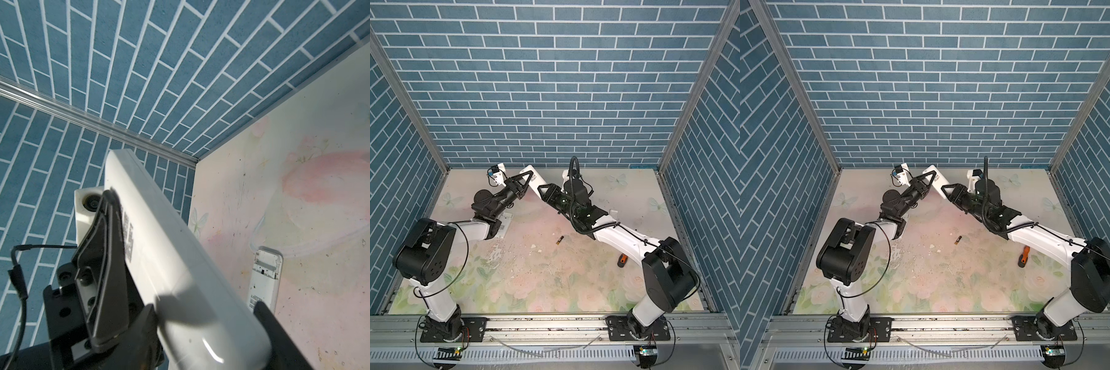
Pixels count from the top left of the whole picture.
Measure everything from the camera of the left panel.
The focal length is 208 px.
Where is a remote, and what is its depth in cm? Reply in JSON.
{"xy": [156, 230], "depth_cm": 9.4}
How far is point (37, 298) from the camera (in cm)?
51.5
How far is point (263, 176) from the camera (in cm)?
44.1
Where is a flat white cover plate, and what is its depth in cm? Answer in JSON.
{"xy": [265, 275], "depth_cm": 35.5}
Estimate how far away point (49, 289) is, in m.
0.160
